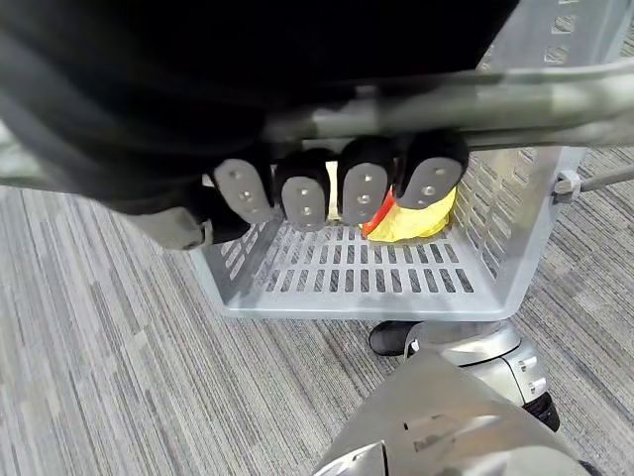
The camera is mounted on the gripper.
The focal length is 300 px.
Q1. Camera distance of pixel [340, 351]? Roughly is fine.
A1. 62 cm

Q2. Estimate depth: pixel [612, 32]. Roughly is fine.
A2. 13 cm

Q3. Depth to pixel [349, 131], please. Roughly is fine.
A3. 7 cm

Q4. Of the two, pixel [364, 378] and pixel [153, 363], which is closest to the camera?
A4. pixel [364, 378]

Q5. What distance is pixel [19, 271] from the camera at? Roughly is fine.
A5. 99 cm

